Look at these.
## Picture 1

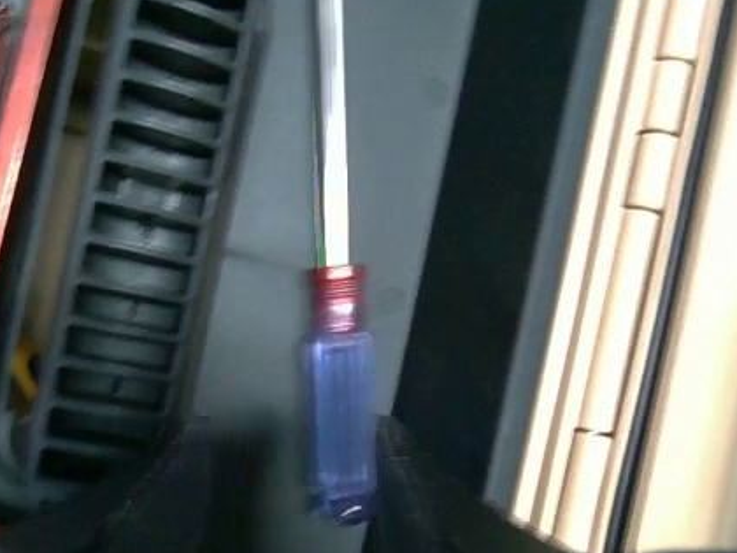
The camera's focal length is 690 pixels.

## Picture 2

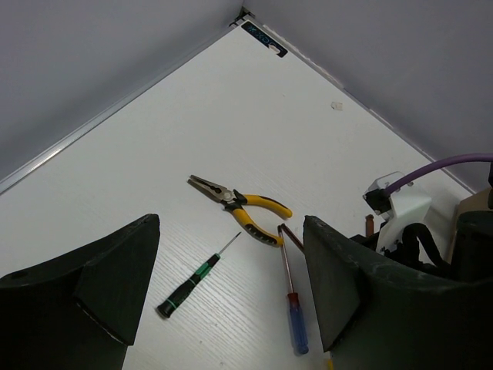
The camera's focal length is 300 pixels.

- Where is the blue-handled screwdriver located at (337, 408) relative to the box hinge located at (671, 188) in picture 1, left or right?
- Left.
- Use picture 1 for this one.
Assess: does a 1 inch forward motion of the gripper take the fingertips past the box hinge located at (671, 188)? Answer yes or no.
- No.
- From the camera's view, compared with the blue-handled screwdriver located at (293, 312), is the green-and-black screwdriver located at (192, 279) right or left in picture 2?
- Left.
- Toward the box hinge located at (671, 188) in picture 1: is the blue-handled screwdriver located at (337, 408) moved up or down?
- Up.
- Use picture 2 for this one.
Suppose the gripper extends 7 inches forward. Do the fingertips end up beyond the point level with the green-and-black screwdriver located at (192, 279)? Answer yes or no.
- Yes.
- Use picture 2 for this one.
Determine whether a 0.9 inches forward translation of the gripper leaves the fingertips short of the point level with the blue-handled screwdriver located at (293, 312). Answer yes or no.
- Yes.
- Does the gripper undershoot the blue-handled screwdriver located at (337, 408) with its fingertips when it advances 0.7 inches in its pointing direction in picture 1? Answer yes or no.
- Yes.
